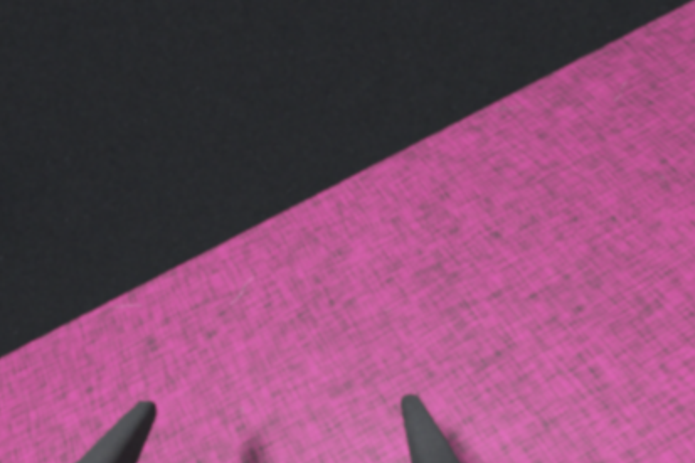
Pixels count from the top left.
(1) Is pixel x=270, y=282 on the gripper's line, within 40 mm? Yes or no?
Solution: yes
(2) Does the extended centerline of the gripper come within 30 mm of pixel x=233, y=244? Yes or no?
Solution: no
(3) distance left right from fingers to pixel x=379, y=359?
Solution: right by 42 mm
